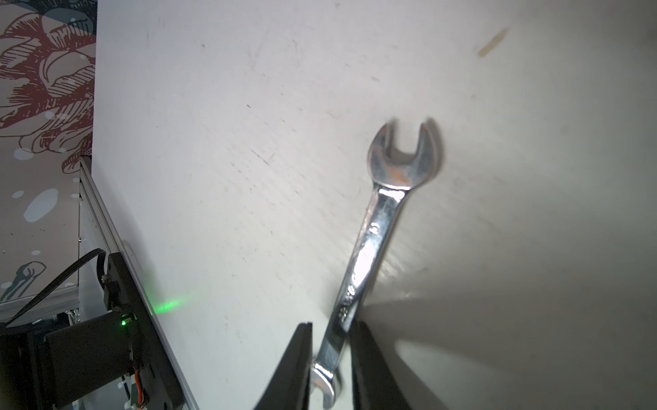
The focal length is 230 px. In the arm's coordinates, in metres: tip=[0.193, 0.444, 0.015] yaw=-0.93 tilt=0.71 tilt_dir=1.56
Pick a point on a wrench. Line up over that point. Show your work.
Wrench: pixel (373, 231)
Going straight down, the gripper lands at: (329, 334)
Gap right in the picture: about 0.019 m
Gap up in the picture: about 0.042 m
Picture right, in the arm's axes = (cos(yaw), sin(yaw)) = (cos(-0.93), sin(-0.93)) = (0.598, -0.802)
Picture up, in the arm's axes = (-sin(yaw), cos(yaw)) = (0.802, 0.598)
Move = gap right * picture right + gap up * picture up = 0.019 * (0.598, -0.802) + 0.042 * (0.802, 0.598) = (0.045, 0.010) m
Target = tip + move = (0.193, 0.444) + (0.045, 0.010) = (0.238, 0.454) m
Length of the move = sqrt(0.045^2 + 0.010^2) = 0.046 m
Lined up already (within 0.02 m)? 0.046 >= 0.02, so no
